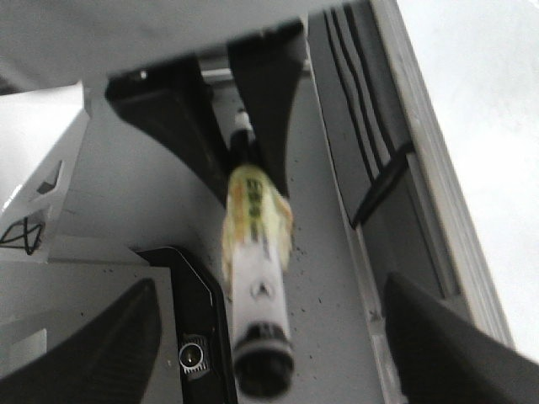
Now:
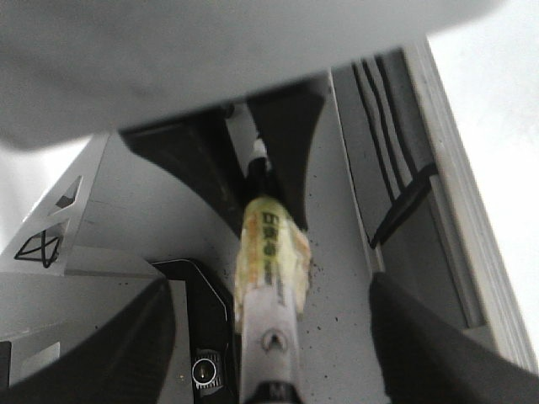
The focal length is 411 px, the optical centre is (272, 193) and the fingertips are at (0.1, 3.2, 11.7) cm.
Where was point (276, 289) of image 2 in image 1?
[262, 246]
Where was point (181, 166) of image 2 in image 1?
[167, 132]
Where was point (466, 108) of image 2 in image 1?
[440, 85]
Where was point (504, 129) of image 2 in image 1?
[476, 103]
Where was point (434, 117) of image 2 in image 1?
[410, 93]
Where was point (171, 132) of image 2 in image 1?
[159, 98]
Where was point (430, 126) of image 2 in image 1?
[406, 103]
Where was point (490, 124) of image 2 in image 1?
[463, 99]
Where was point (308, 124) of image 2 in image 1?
[290, 91]
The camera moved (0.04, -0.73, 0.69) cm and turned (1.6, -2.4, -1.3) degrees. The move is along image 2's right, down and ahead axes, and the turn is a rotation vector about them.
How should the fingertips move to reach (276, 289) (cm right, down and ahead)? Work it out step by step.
Same point in image 1: (262, 246)
Lens distortion: small
With the camera's turn undone = (262, 246) rotated by (-1.6, 2.4, 1.3) degrees = (278, 258)
Shift in y = 258 - 289 = -31 px
Pixels from centre = 258 - 193 = 65 px
Depth = (focal length × move down - pixels from centre × move ahead) / shift = (411 × (-0.73) - 65 × 0.69) / (-31) = (-300.03 - 44.85) / (-31) = -344.88 / (-31) = 11.1 cm
Right of the camera = (x - centre x) × depth / focal length = (276 - 272) × 11.1 / 411 = 0.1 cm
Down from the camera = (y - centre y) × depth / focal length = (289 - 193) × 11.1 / 411 = 2.6 cm
From the fingertips = (right, down, depth) - fingertips = (0.1, 2.6, 11.1) - (0.1, 3.2, 11.7) = (0.0, -0.6, -0.6) cm
If I closed now, would that point be between the fingertips? yes
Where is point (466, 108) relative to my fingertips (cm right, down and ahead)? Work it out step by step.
Same point in image 1: (440, 85)
Lens distortion: small
With the camera's turn undone = (440, 85) rotated by (-1.6, 2.4, 1.3) degrees = (462, 99)
Shift in y = 99 - 108 = -9 px, too small to triangulate
Depth ≈ 27.7 cm
Right of the camera ≈ 12.9 cm
Down from the camera ≈ -5.6 cm
From the fingertips = (right, down, depth) - fingertips = (12.9, -5.6, 27.7) - (0.1, 3.2, 11.7) = (12.8, -8.8, 16.0) cm
If I closed now, would that point be between the fingertips? no
